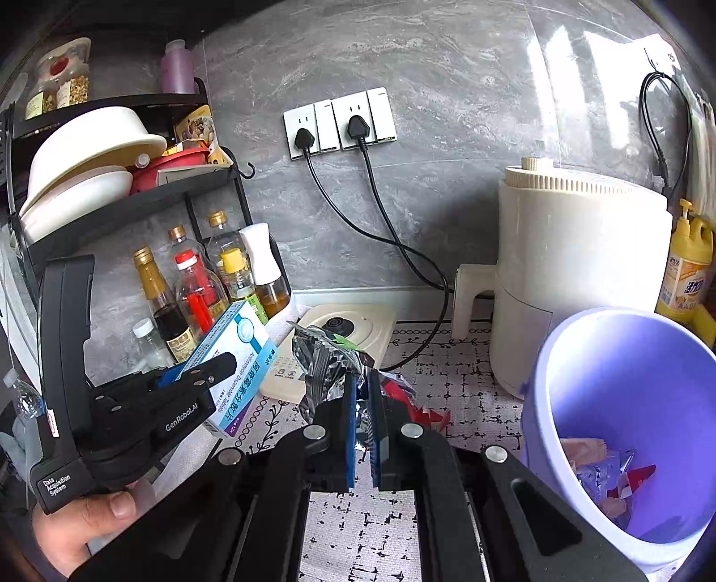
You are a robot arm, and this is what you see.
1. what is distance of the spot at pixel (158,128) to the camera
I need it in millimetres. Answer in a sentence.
The spot at pixel (158,128) is at a depth of 351 mm.
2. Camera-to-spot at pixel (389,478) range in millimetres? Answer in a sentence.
The depth of the spot at pixel (389,478) is 67 mm.
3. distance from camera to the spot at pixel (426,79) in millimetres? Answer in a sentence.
In camera coordinates, the spot at pixel (426,79) has a depth of 291 mm.
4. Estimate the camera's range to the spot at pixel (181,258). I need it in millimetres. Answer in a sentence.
In this image, the depth of the spot at pixel (181,258) is roughly 341 mm.
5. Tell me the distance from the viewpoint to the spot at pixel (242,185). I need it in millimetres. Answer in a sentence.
From where the picture was taken, the spot at pixel (242,185) is about 437 mm away.
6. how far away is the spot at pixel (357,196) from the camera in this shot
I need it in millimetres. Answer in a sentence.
The spot at pixel (357,196) appears at a camera distance of 420 mm.
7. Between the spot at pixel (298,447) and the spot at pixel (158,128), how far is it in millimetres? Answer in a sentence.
Between the spot at pixel (158,128) and the spot at pixel (298,447), the distance is 619 mm.
